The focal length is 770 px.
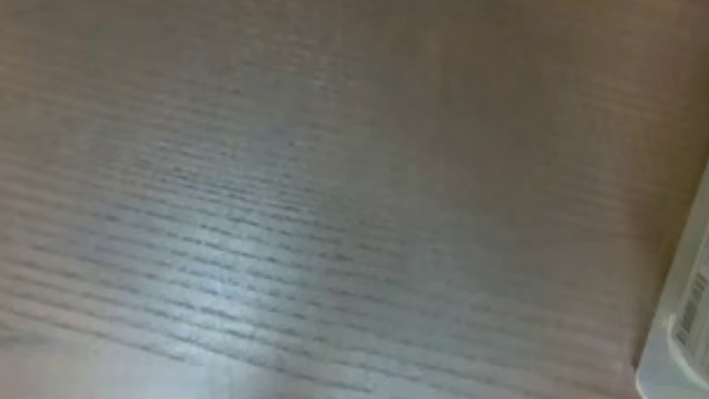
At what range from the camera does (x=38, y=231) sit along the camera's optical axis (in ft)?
0.933

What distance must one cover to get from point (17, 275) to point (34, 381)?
44 millimetres

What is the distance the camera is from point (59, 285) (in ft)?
0.952

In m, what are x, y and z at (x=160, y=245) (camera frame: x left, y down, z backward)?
(0.071, 0.017, -0.287)

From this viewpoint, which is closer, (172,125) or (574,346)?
(172,125)

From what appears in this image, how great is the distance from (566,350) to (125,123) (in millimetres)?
191

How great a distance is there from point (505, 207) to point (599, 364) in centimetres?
7.9

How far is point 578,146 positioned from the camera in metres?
0.281

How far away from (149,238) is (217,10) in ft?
0.286

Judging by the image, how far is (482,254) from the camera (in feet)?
0.956

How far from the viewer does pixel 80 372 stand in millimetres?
300

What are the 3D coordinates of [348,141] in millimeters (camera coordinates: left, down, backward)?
(2, -21, -278)

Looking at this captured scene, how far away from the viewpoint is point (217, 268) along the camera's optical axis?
29.0cm

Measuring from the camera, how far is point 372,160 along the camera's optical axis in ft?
0.920

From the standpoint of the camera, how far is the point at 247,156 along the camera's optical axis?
279 mm

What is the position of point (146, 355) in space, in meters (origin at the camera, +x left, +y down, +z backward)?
(0.080, 0.060, -0.299)

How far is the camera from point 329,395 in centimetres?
30.6

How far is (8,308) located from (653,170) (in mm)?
249

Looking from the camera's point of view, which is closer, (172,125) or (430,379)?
(172,125)

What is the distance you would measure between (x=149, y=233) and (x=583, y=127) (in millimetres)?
165
